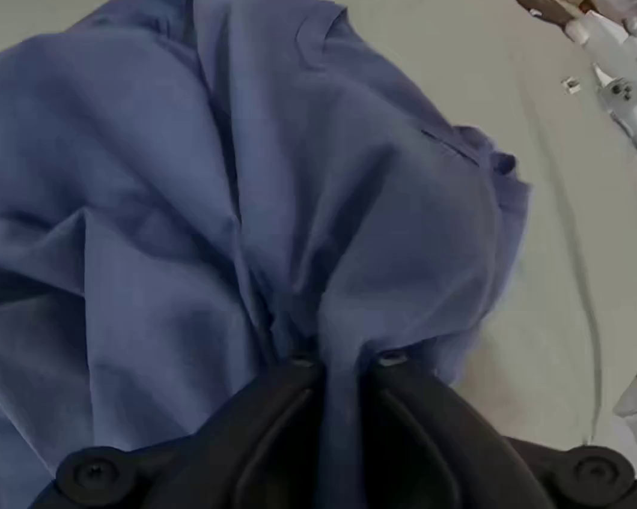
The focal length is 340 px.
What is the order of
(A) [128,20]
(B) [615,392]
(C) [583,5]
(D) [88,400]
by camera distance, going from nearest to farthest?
(D) [88,400] → (A) [128,20] → (B) [615,392] → (C) [583,5]

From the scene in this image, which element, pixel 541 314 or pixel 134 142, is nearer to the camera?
pixel 134 142

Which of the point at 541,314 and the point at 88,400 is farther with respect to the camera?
the point at 541,314

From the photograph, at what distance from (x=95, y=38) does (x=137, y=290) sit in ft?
0.38

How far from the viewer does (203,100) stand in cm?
12.9

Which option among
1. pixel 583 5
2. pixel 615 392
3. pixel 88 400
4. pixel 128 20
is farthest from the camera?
pixel 583 5

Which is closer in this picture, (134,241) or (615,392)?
(134,241)

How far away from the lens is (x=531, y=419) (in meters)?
0.16

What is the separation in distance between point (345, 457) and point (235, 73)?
154mm

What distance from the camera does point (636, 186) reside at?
27.7 centimetres

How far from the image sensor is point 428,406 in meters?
0.07

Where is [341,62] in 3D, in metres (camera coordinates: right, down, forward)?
(0.013, -0.117, 0.186)

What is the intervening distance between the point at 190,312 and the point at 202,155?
5.9 centimetres

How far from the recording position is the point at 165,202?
127 mm

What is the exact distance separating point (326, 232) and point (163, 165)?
67 mm

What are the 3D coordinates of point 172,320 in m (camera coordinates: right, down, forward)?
(-0.052, 0.025, 0.116)

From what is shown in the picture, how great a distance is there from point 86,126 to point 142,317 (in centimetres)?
8.1

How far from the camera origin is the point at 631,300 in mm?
209

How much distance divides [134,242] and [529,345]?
20.5 cm

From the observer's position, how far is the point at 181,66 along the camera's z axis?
0.419 ft

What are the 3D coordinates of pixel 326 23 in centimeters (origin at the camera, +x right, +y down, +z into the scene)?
(0.3, -15.3, 19.3)

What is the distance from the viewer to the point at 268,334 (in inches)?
4.97

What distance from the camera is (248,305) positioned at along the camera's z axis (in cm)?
12.4
